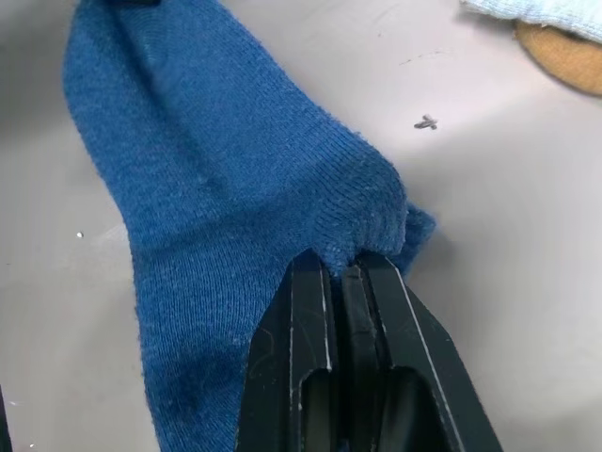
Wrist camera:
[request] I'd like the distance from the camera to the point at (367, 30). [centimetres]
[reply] 16.3 cm.
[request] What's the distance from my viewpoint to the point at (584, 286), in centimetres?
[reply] 11.2 cm.
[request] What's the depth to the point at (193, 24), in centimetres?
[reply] 14.2 cm.
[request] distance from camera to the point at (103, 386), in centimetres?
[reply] 11.7 cm.
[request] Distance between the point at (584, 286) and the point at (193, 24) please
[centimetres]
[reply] 16.3 cm.
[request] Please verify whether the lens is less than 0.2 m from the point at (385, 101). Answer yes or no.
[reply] Yes.
